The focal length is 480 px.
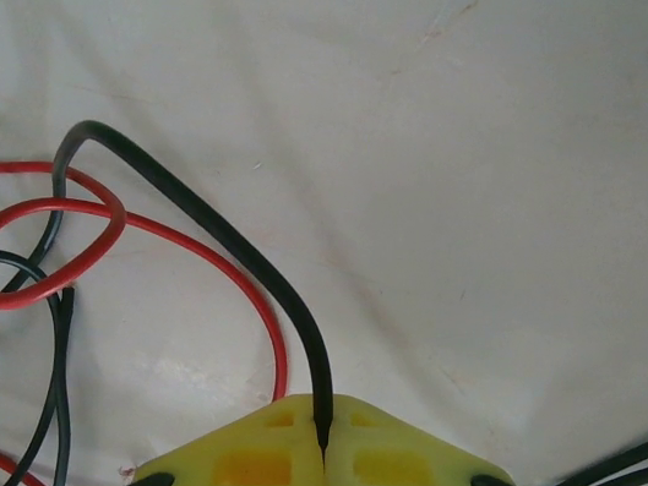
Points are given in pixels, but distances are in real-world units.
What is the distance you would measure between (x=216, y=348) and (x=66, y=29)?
0.097 m

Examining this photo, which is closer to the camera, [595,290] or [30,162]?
[595,290]

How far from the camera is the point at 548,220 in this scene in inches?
4.57

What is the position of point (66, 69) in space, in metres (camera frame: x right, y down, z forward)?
(-0.071, -0.048, 0.132)

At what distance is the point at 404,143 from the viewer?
119 millimetres

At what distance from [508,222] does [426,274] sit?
0.077 feet

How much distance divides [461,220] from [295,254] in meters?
0.043

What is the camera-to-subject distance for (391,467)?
0.237 feet

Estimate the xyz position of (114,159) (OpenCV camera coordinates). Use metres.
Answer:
(-0.058, -0.023, 0.133)

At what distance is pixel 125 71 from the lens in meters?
0.129

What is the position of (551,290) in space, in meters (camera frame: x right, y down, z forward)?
(0.056, 0.012, 0.118)

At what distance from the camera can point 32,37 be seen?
0.133 meters

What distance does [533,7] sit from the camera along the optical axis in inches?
4.36

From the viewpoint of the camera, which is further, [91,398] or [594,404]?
[91,398]

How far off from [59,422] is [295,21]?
0.437ft

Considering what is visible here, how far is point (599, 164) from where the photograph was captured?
113 millimetres

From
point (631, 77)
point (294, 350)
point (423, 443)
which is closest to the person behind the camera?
point (423, 443)

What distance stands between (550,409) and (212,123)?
4.50 inches

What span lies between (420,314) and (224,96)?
0.076m

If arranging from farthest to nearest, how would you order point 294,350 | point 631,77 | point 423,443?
point 294,350 → point 631,77 → point 423,443

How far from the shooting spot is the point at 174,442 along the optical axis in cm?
14.1

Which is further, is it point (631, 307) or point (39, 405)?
point (39, 405)

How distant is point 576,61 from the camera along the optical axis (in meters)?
0.111
